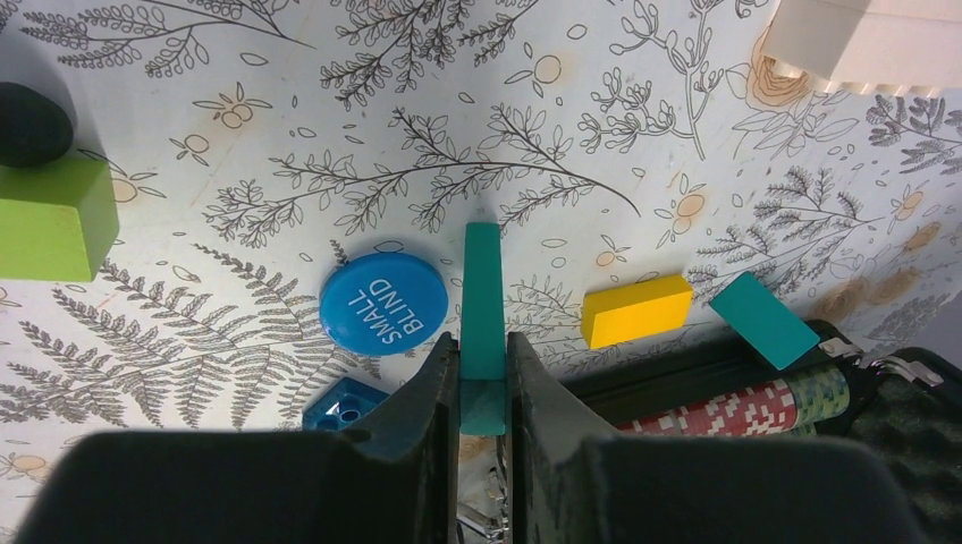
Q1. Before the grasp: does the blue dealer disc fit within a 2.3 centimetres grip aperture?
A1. Nope

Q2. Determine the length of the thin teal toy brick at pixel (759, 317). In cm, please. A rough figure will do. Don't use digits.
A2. Five centimetres

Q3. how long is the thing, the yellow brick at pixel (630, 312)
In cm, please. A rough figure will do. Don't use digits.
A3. Five centimetres

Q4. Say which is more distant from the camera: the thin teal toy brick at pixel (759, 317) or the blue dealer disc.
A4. The thin teal toy brick

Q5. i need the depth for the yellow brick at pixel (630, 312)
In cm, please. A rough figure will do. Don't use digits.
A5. Twenty-two centimetres

